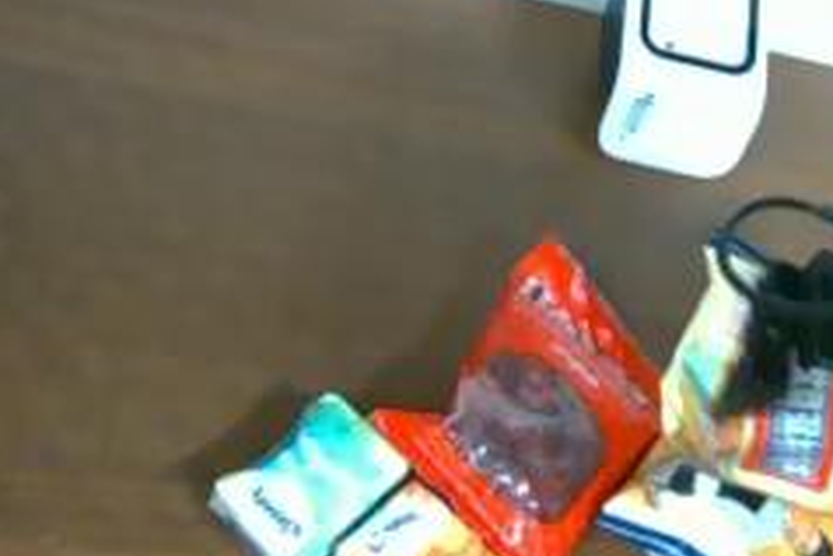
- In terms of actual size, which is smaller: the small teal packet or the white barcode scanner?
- The small teal packet.
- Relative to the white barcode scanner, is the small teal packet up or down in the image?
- Down.
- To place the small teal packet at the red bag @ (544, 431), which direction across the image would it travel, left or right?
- Right.
